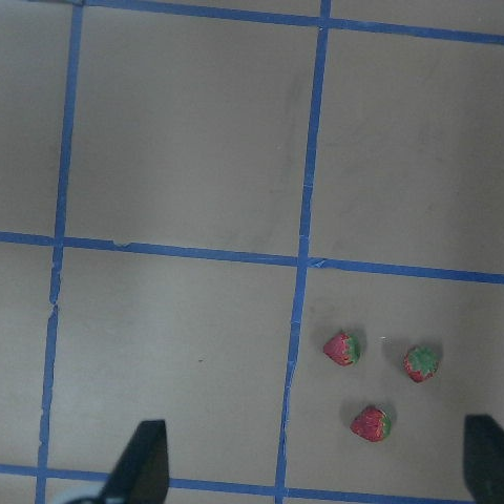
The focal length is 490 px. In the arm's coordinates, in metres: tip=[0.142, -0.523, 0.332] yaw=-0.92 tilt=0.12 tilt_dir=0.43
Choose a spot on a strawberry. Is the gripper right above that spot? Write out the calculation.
Strawberry: pixel (342, 349)
Spot straight below the gripper: (283, 315)
Gap right in the image ~ 0.055 m
Gap up in the image ~ -0.030 m
Image right, in the arm's axes = (cos(yaw), sin(yaw)) = (cos(-0.92), sin(-0.92)) = (0.606, -0.796)
Image up, in the arm's axes = (-sin(yaw), cos(yaw)) = (0.796, 0.606)
Move = gap right * image right + gap up * image up = 0.055 * (0.606, -0.796) + (-0.030) * (0.796, 0.606) = (0.009, -0.062) m
New position = tip + move = (0.142, -0.523) + (0.009, -0.062) = (0.151, -0.585) m
Distance to move = sqrt(0.009**2 + (-0.062)**2) = 0.063 m
Lined up (within 0.02 m)? 0.063 >= 0.02, so no
